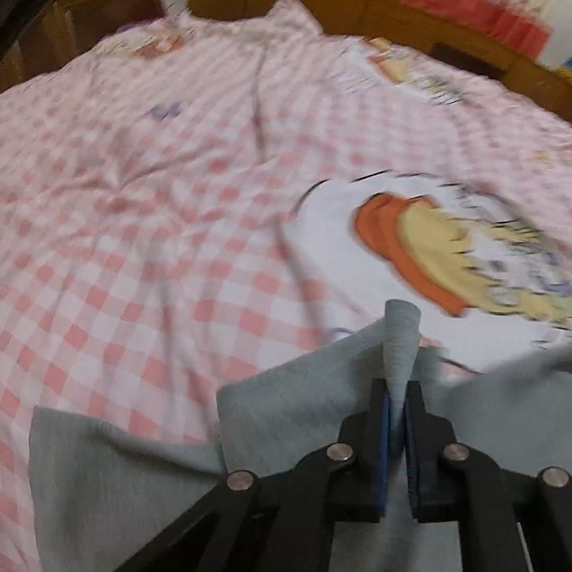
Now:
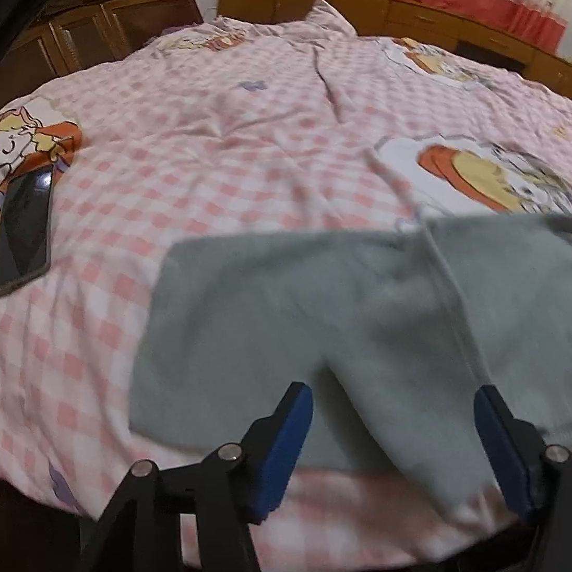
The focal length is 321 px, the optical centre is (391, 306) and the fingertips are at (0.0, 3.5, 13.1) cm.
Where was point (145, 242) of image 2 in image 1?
[12, 395]
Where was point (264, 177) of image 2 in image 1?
[139, 273]
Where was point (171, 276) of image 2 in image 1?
[37, 459]
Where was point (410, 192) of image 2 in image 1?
[322, 304]
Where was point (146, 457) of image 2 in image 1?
out of view
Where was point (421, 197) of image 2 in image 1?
[336, 312]
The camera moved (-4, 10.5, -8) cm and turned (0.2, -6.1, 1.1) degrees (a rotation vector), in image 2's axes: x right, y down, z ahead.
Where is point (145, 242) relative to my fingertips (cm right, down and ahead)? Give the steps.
In image 1: (12, 395)
Lens distortion: too large to triangulate
Depth: about 18.1 cm
Right of the camera: about -18.1 cm
Down from the camera: about -4.7 cm
From the fingertips = (right, down, depth) - fingertips = (-18.1, -4.7, 18.1) - (0.0, 3.5, 13.1) = (-18.1, -8.2, 5.0) cm
Between the fingers? no
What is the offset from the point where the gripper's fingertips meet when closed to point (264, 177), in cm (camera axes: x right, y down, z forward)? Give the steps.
In image 1: (139, 273)
Lens distortion: too large to triangulate
Depth: about 27.5 cm
Right of the camera: about -12.3 cm
Down from the camera: about -12.5 cm
From the fingertips = (right, down, depth) - fingertips = (-12.3, -12.5, 27.5) - (0.0, 3.5, 13.1) = (-12.3, -16.0, 14.4) cm
Between the fingers? no
